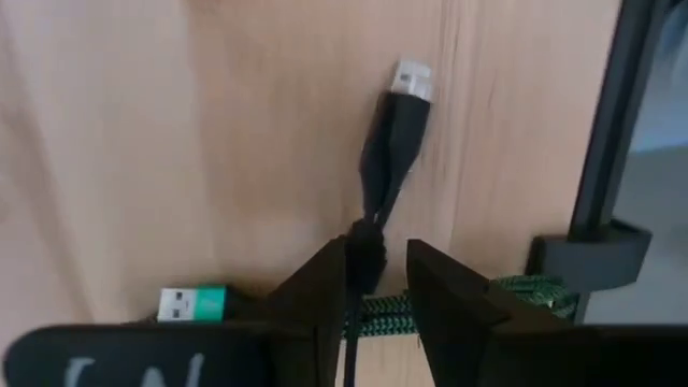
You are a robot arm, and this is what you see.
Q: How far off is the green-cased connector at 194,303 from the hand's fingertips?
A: It's 7.3 cm.
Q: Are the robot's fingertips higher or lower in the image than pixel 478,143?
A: In the image, the robot's fingertips appear lower than pixel 478,143.
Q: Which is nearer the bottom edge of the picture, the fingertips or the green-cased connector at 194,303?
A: The green-cased connector at 194,303 is nearer the bottom of the picture than the fingertips.
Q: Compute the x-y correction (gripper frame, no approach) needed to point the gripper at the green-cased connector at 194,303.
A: Shift 6.7 cm left and 2.7 cm down.
